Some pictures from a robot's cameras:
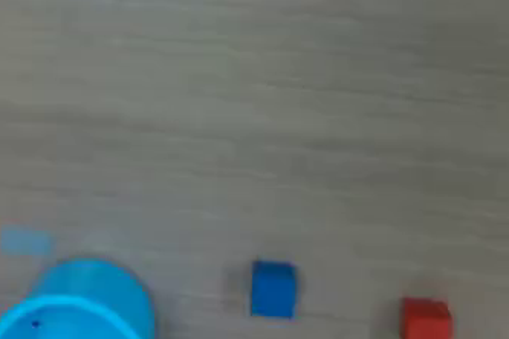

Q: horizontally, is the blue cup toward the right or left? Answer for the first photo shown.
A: left
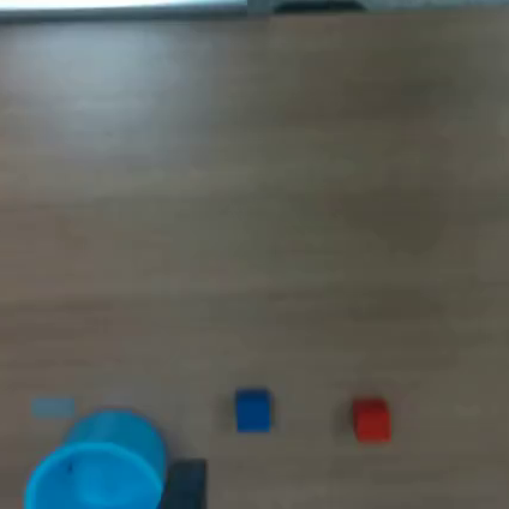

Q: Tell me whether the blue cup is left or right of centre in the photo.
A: left
